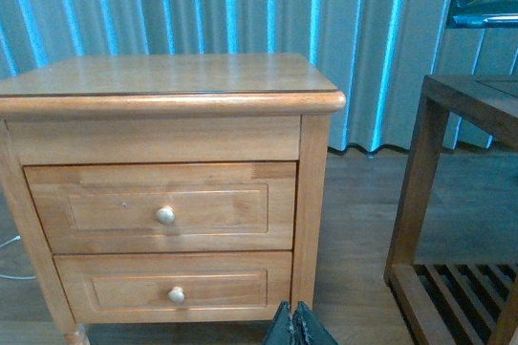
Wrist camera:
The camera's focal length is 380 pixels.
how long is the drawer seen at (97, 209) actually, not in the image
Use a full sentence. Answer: In the real world, the longest dimension of the drawer seen at (97, 209) is about 368 mm.
